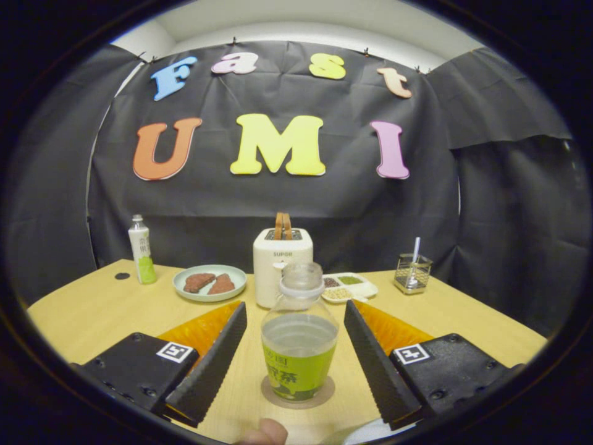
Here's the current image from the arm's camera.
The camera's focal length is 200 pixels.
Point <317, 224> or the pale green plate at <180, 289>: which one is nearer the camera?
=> pale green plate at <180, 289>
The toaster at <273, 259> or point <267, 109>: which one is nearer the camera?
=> toaster at <273, 259>
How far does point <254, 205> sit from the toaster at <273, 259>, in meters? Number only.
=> 0.344
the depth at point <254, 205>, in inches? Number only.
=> 25.8
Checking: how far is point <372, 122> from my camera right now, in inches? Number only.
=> 28.0
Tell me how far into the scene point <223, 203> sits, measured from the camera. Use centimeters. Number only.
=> 64.0
